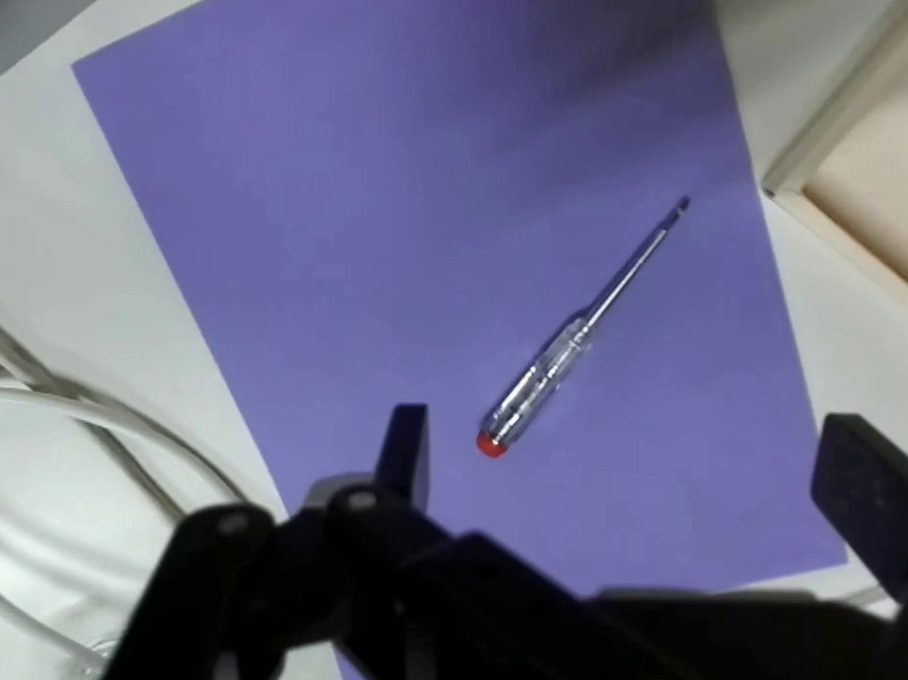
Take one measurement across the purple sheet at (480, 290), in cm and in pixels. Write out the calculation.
Physical span ≈ 25.9 cm
Endpoints: (214, 356), (763, 221)
Span in pixels = sqrt((763 - 214)^2 + (356 - 221)^2) = 565 px
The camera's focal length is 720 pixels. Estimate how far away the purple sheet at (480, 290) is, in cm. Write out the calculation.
Distance from the camera = focal length * physical span / span in pixels = 720 * 25.9 / 565 = 33.0 cm
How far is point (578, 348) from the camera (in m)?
0.32
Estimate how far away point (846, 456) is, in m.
0.15
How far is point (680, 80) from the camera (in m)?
0.28
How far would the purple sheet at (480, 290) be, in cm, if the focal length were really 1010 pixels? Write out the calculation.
Distance from the camera = focal length * physical span / span in pixels = 1010 * 25.9 / 565 = 46.3 cm
